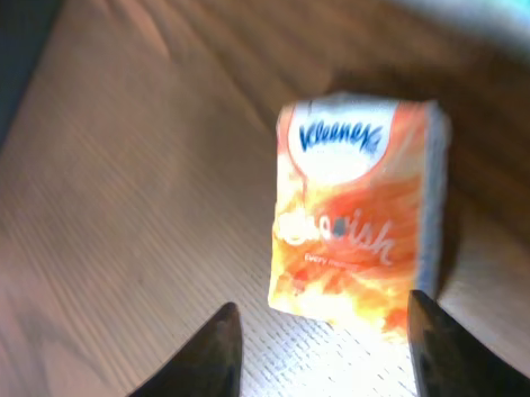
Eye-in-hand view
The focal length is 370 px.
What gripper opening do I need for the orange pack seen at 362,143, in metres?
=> 0.055 metres
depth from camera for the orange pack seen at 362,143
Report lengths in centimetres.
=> 11.3 centimetres
